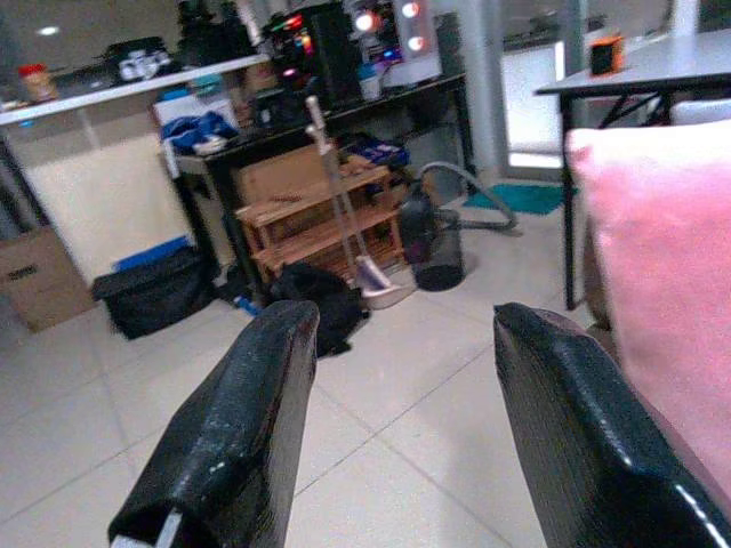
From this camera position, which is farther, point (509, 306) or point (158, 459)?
point (509, 306)

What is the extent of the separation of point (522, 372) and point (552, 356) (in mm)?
11

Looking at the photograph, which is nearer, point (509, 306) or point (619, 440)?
point (619, 440)

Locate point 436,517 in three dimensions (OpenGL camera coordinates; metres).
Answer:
(0.137, -0.516, -0.988)

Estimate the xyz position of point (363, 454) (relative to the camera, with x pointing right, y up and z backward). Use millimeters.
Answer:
(-21, -456, -1180)

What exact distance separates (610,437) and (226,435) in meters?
0.049

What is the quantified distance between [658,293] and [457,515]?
0.821m

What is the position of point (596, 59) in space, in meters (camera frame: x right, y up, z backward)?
(0.564, 0.539, -1.168)

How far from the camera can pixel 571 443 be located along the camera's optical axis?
0.065 metres

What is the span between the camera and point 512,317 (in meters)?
0.093

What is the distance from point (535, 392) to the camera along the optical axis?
0.257 feet

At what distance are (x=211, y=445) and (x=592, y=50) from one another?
4.507ft

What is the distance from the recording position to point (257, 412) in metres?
0.062

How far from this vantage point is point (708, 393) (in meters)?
0.322

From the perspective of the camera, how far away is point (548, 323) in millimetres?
81

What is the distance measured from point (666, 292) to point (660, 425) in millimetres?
313

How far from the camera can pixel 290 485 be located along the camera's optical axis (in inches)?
3.05

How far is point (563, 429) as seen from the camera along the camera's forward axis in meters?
0.067

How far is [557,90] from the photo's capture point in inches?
46.82

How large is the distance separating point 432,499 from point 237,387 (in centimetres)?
108.7

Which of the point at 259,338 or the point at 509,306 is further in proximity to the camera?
the point at 509,306
